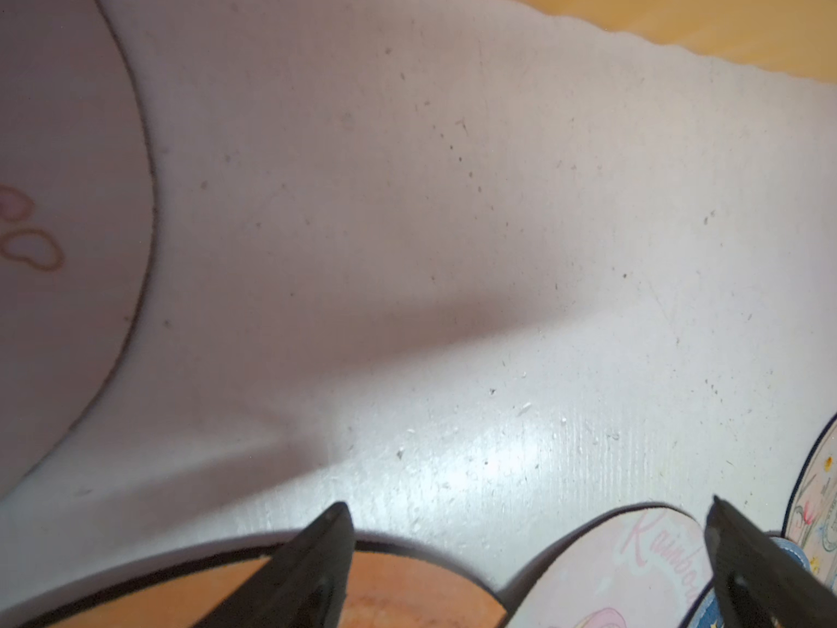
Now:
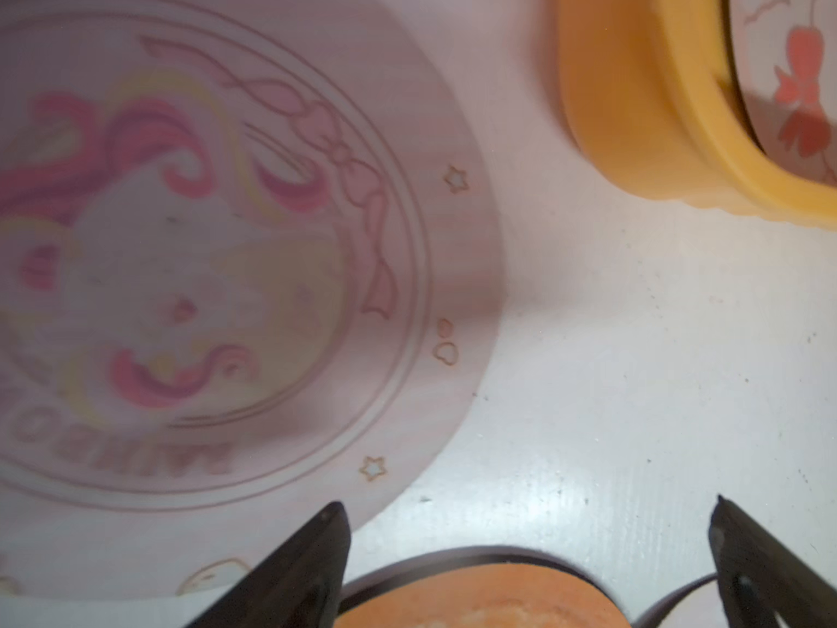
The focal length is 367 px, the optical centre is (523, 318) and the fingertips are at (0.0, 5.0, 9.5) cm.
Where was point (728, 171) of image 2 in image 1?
out of view
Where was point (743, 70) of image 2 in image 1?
out of view
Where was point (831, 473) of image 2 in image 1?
[746, 379]
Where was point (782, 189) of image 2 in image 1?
out of view
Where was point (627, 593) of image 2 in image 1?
[486, 557]
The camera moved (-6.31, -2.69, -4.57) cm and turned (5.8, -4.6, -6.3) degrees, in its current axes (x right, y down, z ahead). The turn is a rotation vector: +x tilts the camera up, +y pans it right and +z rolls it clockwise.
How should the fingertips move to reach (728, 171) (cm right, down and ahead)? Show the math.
Same point in image 1: out of view, so can't triangulate
Depth by eye ≈ 8.0 cm
Right of the camera ≈ 4.5 cm
Down from the camera ≈ -3.0 cm
Offset = (right, down, depth) − fingertips = (4.5, -3.0, 8.0) − (0.0, 5.0, 9.5) = (4.5, -8.0, -1.5) cm
Is that point where the fingertips would close? no
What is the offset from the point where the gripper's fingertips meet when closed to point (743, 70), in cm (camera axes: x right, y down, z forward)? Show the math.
Same point in image 1: out of view, so can't triangulate
Depth by eye ≈ 15.7 cm
Right of the camera ≈ 9.4 cm
Down from the camera ≈ -9.9 cm
Offset = (right, down, depth) − fingertips = (9.4, -9.9, 15.7) − (0.0, 5.0, 9.5) = (9.4, -14.9, 6.2) cm
Is that point where the fingertips would close? no
